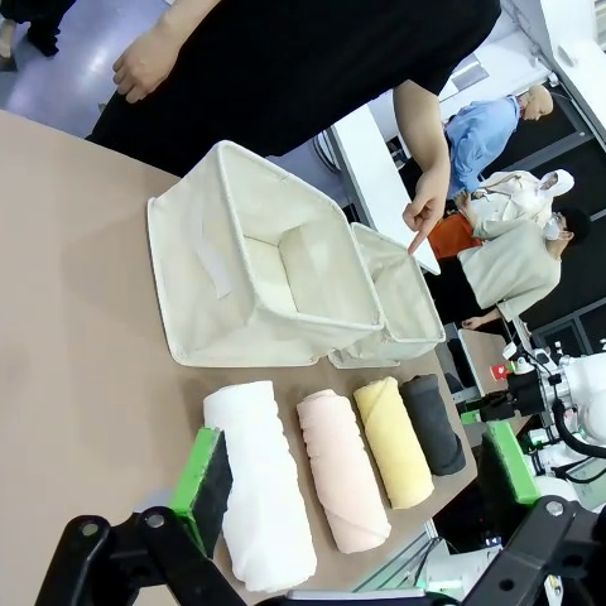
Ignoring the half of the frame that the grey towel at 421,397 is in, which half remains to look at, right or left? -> left
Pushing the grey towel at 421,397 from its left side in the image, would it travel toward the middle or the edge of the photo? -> the edge
